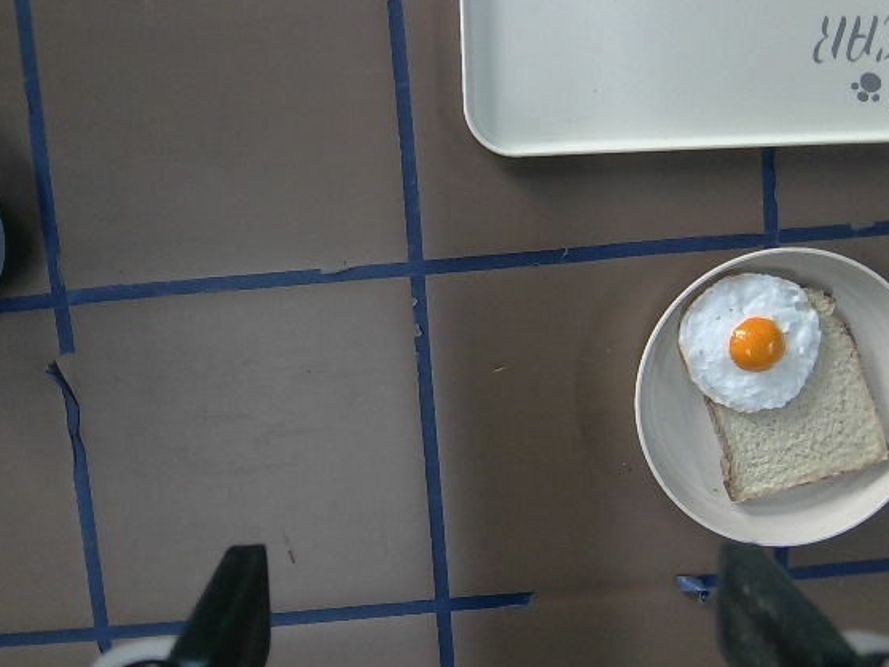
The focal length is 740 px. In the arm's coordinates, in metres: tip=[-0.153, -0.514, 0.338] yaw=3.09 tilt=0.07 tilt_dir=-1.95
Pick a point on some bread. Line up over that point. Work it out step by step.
Bread: at (827, 432)
Spot straight below the gripper: (441, 358)
Offset right in the picture ≈ 0.254 m
Offset up in the picture ≈ -0.053 m
Picture right, in the arm's axes = (cos(yaw), sin(yaw)) = (cos(3.09), sin(3.09)) = (-0.999, 0.052)
Picture up, in the arm's axes = (-sin(yaw), cos(yaw)) = (-0.052, -0.999)
Move = offset right × picture right + offset up × picture up = 0.254 × (-0.999, 0.052) + (-0.053) × (-0.052, -0.999) = (-0.251, 0.066) m
New position = tip + move = (-0.153, -0.514) + (-0.251, 0.066) = (-0.404, -0.448) m
Distance to move = √((-0.251)² + 0.066²) = 0.260 m
Lined up to begin with (within 0.02 m)? 0.260 ≥ 0.02, so no
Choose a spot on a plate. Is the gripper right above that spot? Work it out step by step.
Plate: at (682, 448)
Spot straight below the gripper: (441, 358)
Offset right in the picture ≈ 0.162 m
Offset up in the picture ≈ -0.064 m
Picture right, in the arm's axes = (cos(yaw), sin(yaw)) = (cos(3.09), sin(3.09)) = (-0.999, 0.052)
Picture up, in the arm's axes = (-sin(yaw), cos(yaw)) = (-0.052, -0.999)
Move = offset right × picture right + offset up × picture up = 0.162 × (-0.999, 0.052) + (-0.064) × (-0.052, -0.999) = (-0.159, 0.072) m
New position = tip + move = (-0.153, -0.514) + (-0.159, 0.072) = (-0.312, -0.442) m
Distance to move = √((-0.159)² + 0.072²) = 0.175 m
Lined up (within 0.02 m)? 0.175 ≥ 0.02, so no
